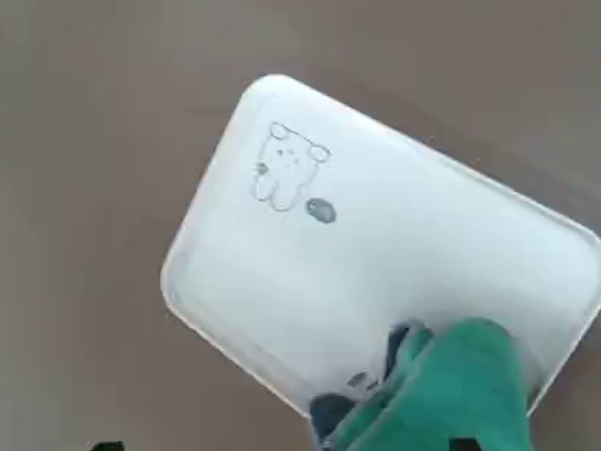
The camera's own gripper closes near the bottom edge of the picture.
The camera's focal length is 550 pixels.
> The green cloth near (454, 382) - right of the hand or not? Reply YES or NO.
YES
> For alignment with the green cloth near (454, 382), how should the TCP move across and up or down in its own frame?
Go 9.2 centimetres right and 5.1 centimetres down.
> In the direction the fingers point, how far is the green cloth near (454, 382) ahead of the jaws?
Still 18.8 centimetres.
